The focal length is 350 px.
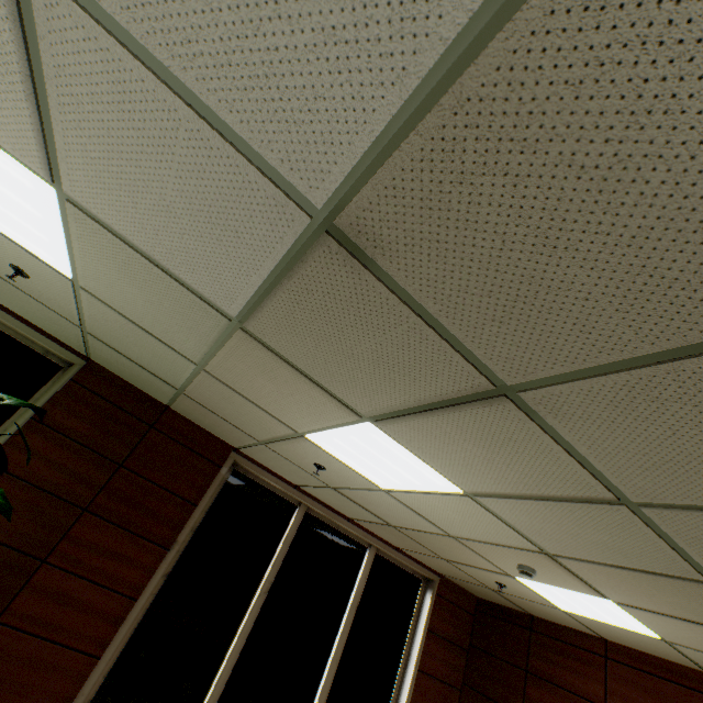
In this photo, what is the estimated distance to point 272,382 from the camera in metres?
2.41

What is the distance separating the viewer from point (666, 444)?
4.36 feet

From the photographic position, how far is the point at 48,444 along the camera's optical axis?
3648mm

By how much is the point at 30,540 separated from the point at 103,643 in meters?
1.24

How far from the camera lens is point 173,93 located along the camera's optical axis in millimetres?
1030

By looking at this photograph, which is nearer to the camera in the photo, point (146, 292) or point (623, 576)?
point (146, 292)

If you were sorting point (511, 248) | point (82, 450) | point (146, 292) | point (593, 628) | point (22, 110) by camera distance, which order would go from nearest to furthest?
1. point (511, 248)
2. point (22, 110)
3. point (146, 292)
4. point (82, 450)
5. point (593, 628)

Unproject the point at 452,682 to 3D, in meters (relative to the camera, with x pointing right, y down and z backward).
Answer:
(1.54, 5.09, -5.40)

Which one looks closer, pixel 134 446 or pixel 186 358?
pixel 186 358

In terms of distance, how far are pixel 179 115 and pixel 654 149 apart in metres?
1.23

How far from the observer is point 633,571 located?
2424 mm

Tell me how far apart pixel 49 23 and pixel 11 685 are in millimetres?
4864

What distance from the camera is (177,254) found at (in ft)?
5.47

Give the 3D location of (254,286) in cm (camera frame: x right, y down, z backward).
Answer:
(-45, -30, -162)

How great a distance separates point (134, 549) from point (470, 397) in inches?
161

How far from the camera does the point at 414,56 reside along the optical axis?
738mm

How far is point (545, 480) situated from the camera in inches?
75.9

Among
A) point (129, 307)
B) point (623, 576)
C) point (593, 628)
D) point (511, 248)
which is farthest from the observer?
point (593, 628)

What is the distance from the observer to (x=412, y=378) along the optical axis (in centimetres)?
168

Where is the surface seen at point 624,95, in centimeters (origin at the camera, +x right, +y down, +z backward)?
(51, -48, -66)

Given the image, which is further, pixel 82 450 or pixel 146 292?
pixel 82 450

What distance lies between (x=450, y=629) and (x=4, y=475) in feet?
20.8

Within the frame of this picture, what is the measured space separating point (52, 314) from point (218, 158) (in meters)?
3.20
